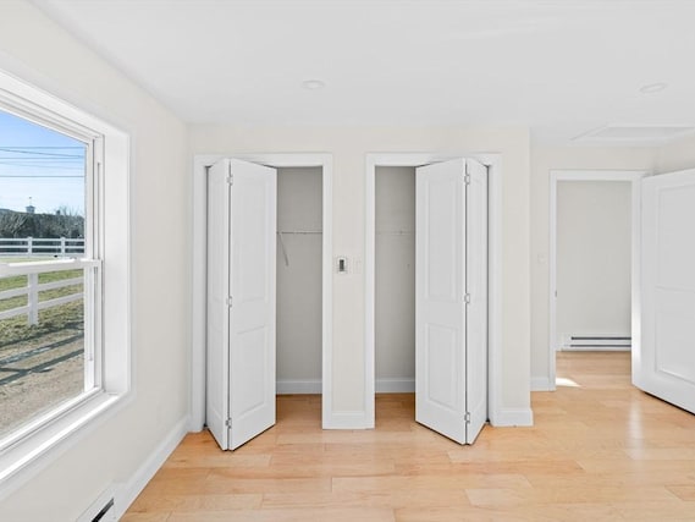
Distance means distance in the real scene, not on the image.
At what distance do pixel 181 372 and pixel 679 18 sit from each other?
365 cm

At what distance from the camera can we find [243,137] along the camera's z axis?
3793 mm

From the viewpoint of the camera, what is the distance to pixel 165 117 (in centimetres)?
331

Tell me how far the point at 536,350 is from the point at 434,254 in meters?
1.81

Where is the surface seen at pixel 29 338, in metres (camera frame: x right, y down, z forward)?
(-1.40, 0.34, 2.12)

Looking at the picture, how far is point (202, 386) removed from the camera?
12.3 ft

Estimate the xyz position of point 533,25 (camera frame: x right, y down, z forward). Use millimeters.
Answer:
(813, -1032, 2084)

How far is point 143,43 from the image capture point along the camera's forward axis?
7.51 feet

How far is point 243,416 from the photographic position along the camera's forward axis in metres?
3.53

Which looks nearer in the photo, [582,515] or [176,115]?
[582,515]

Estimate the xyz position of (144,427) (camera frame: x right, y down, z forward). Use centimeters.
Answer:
(-126, 103, 297)

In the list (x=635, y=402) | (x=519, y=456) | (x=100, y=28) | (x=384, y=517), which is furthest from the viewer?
(x=635, y=402)

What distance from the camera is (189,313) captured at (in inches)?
148

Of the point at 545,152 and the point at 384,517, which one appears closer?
the point at 384,517

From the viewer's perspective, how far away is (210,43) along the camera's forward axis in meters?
2.29

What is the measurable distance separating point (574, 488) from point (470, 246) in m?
1.67

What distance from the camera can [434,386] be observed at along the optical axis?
375 centimetres

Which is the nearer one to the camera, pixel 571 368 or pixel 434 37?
pixel 434 37

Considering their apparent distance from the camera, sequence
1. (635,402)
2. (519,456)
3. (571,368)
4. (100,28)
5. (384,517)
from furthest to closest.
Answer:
(571,368) > (635,402) > (519,456) > (384,517) > (100,28)

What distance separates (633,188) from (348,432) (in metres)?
3.66

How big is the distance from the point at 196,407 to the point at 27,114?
244 centimetres

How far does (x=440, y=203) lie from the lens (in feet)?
12.0

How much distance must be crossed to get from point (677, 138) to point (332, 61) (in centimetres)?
358
